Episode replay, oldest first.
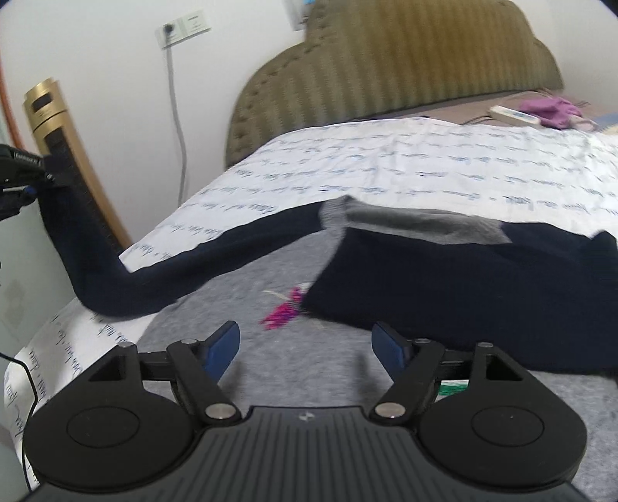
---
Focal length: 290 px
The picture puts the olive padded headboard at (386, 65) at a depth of 33 inches.
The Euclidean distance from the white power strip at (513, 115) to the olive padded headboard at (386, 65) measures 19 inches.
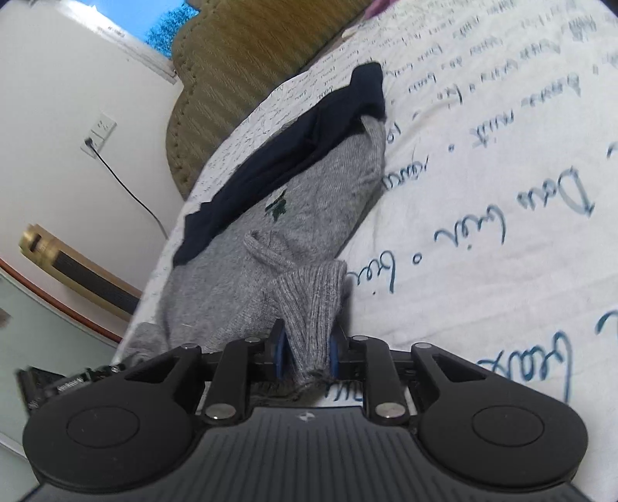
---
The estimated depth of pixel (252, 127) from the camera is 30 inches.
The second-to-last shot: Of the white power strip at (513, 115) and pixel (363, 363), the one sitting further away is the white power strip at (513, 115).
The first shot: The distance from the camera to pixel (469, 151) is 16 inches.
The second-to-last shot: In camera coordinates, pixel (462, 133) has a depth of 19 inches.
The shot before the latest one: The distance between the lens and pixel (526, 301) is 6 inches.
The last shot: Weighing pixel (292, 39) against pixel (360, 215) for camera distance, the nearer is pixel (360, 215).
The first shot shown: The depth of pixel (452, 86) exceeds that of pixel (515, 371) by 35 inches.
